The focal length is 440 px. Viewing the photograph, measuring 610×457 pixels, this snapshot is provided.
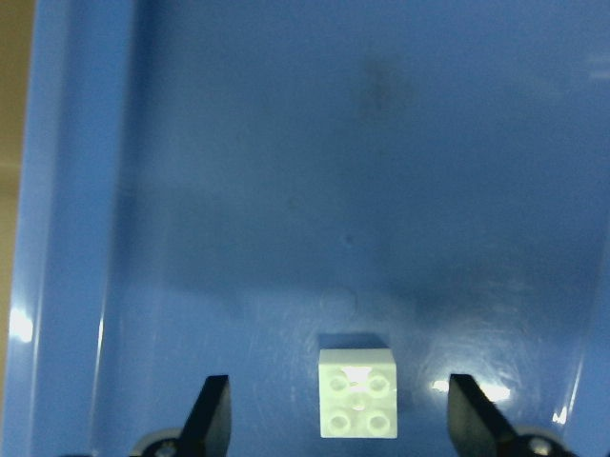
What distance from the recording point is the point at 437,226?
0.654 ft

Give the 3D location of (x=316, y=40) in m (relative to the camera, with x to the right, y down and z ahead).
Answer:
(0.004, -0.085, 0.197)

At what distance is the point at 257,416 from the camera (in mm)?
212

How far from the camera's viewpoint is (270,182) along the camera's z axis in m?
0.203

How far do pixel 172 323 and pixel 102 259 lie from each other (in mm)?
44

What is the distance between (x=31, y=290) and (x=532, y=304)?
0.704ft

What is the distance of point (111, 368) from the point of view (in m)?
0.214

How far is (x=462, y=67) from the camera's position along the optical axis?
0.194 meters

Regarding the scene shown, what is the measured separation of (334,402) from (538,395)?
9.6 cm

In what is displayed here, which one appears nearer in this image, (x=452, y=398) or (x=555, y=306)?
(x=452, y=398)

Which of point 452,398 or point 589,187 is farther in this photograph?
point 589,187

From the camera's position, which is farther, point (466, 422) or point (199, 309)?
point (199, 309)

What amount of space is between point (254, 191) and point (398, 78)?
8.2 centimetres

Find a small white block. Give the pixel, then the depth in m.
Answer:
(357, 392), 0.188 m

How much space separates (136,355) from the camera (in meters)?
0.214

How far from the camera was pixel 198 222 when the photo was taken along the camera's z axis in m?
0.207

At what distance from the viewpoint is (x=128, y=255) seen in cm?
21.0

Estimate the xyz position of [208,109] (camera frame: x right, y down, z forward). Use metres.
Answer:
(-0.045, -0.055, 0.202)
